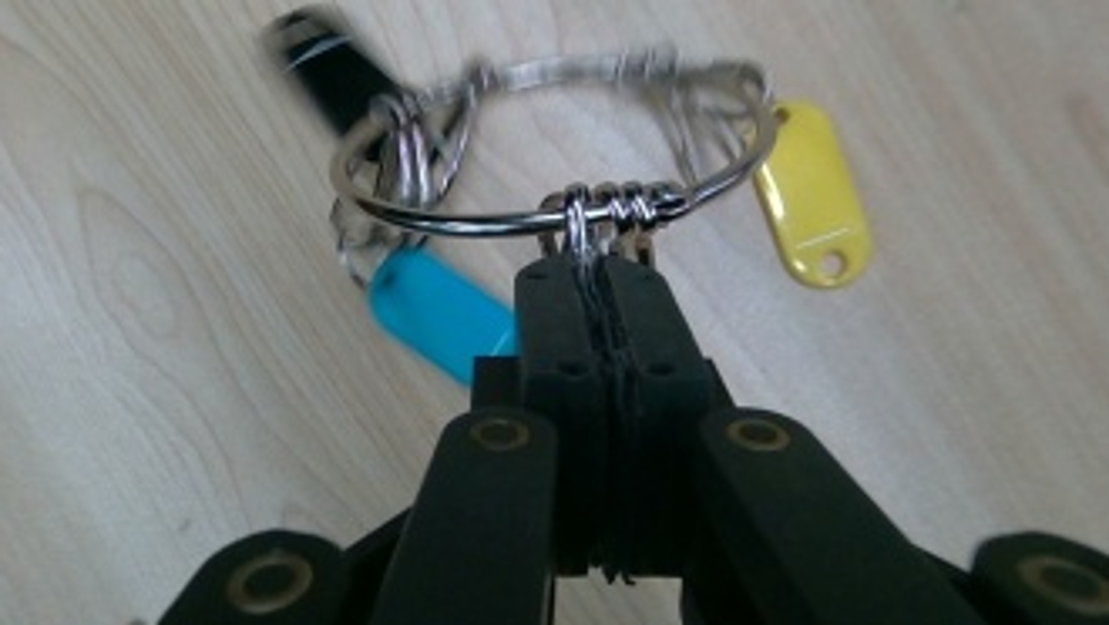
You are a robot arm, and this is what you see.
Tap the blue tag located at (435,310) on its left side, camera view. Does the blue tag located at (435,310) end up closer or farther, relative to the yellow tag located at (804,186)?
closer
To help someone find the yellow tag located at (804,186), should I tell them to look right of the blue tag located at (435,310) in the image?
yes
